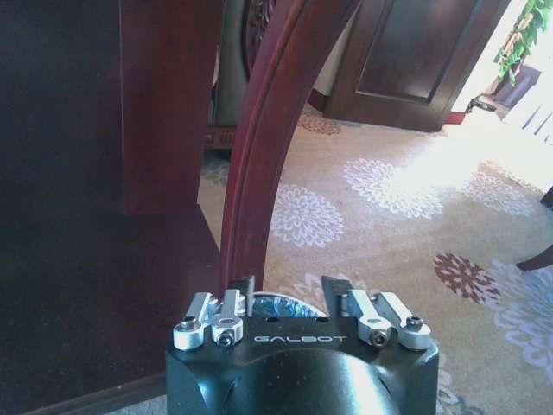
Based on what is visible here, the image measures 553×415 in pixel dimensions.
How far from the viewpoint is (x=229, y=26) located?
0.928m

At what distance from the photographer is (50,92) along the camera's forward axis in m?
0.600

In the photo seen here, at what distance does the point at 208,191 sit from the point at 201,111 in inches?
15.17

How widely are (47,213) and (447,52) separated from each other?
6.843 feet

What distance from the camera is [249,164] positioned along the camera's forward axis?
1.454 feet

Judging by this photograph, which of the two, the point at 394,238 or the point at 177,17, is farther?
the point at 394,238

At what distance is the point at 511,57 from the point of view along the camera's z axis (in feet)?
8.817

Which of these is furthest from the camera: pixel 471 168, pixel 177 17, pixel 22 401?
pixel 471 168

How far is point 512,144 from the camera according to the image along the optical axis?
245.6cm

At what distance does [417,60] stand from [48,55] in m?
1.864

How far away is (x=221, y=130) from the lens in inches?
44.29

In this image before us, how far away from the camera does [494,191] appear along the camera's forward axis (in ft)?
5.479

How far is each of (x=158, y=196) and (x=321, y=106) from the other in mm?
1419

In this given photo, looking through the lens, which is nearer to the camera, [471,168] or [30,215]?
[30,215]

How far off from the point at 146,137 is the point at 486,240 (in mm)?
1235

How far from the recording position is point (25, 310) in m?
0.569

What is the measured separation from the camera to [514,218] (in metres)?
1.478

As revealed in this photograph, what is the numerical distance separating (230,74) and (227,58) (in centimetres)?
4.9

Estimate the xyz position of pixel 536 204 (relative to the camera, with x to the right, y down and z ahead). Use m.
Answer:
(1.310, -0.028, 1.665)

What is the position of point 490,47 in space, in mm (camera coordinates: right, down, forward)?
(1437, -1076, 2212)

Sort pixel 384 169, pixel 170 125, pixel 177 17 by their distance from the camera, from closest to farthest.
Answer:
pixel 177 17, pixel 170 125, pixel 384 169

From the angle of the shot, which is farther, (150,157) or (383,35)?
(383,35)

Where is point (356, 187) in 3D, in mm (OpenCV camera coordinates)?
(335, -91, 1355)
